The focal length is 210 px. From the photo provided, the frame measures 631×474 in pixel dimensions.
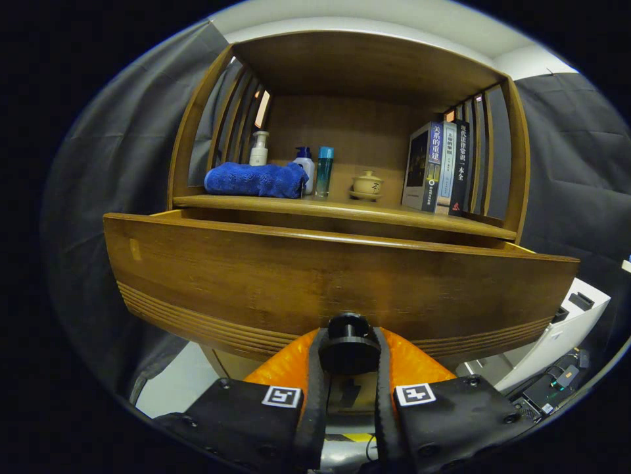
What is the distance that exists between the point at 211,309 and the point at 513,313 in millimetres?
288

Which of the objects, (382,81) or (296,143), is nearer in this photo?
(382,81)

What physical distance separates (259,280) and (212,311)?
6.6 cm

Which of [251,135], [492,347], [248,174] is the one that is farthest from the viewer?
[251,135]

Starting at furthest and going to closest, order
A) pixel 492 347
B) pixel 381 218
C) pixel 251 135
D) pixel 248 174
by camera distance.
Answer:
1. pixel 251 135
2. pixel 248 174
3. pixel 381 218
4. pixel 492 347

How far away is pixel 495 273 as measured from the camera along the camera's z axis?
0.121 m

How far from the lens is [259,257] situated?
0.143 metres

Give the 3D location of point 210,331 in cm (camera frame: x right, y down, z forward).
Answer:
(-10.4, 9.9, 16.2)

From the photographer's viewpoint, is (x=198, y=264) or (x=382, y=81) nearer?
(x=198, y=264)

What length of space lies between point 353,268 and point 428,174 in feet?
1.219

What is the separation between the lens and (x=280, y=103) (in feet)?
1.809

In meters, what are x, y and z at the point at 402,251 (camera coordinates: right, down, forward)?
(0.056, 0.011, 0.129)

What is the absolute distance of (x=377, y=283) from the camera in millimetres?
136

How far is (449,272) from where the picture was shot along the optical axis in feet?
0.416

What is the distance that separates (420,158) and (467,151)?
0.393 feet

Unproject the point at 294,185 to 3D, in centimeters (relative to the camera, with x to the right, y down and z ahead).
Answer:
(-3.8, -10.0, 35.5)

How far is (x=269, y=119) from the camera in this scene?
573mm

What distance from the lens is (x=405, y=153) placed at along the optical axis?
54.3 cm

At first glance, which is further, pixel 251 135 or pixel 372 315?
pixel 251 135

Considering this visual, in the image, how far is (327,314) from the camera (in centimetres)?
14.6

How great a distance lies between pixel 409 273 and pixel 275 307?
101 millimetres

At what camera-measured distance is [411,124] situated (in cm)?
51.2

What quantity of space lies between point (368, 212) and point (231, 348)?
232 millimetres
